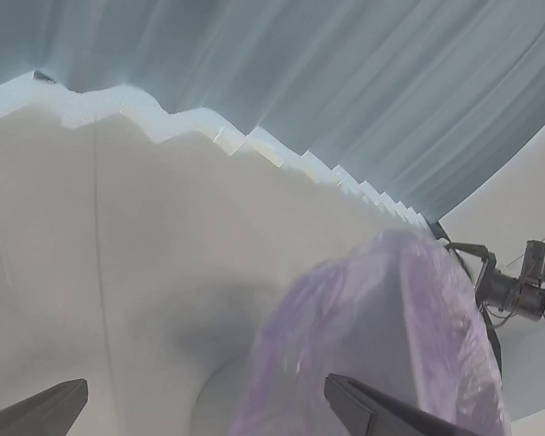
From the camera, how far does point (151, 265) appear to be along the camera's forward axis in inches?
11.72

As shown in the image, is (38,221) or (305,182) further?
(305,182)

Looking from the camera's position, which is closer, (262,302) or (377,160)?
(262,302)

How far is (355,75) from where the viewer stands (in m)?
0.667

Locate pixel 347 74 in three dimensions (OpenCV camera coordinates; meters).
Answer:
(0.215, -0.385, 0.669)

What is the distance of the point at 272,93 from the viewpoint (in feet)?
1.982

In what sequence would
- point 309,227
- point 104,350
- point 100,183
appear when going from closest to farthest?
point 104,350
point 100,183
point 309,227

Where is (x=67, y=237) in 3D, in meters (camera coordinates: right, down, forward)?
(-0.241, 0.016, 0.241)

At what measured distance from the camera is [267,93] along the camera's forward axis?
60.7 centimetres

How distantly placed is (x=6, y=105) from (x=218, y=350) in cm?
55.8

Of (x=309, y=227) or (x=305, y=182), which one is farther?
(x=305, y=182)

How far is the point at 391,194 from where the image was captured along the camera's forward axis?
4.379 feet

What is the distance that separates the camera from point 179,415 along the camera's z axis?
20.4 cm

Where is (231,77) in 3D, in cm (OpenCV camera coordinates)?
(-8.5, -34.7, 59.7)

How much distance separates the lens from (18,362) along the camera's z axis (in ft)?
0.429

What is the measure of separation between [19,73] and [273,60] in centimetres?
53.3

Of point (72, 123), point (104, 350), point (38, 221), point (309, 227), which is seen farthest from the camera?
point (309, 227)

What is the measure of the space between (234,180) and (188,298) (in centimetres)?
31.4

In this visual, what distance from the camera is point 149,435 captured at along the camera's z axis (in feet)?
0.561

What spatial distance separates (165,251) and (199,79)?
389mm

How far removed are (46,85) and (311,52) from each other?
0.576 m

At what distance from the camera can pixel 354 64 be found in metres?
0.652

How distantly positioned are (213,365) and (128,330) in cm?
11.1
